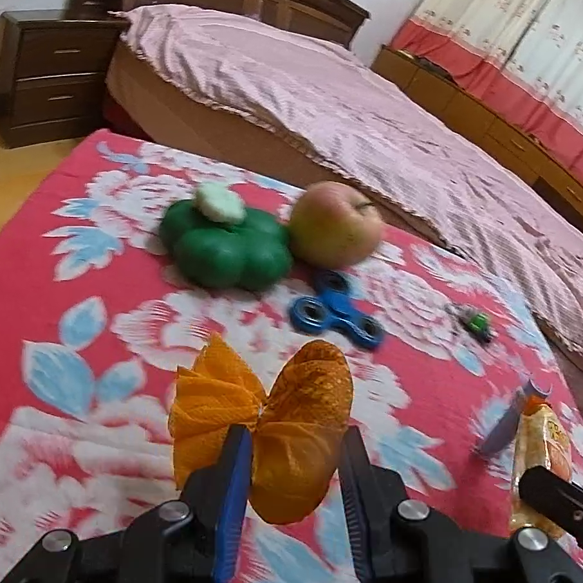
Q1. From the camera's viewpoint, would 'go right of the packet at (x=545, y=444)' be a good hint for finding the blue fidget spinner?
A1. no

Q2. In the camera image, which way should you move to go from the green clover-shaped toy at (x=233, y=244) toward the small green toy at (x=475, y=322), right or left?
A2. right

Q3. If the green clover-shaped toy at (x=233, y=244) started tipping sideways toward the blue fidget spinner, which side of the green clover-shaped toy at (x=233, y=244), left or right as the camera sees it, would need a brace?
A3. right

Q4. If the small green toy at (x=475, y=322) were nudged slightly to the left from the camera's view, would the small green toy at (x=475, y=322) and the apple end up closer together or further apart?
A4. closer together

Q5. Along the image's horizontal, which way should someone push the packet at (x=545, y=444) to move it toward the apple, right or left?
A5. left

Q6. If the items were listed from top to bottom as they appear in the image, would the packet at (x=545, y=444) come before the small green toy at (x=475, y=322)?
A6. no

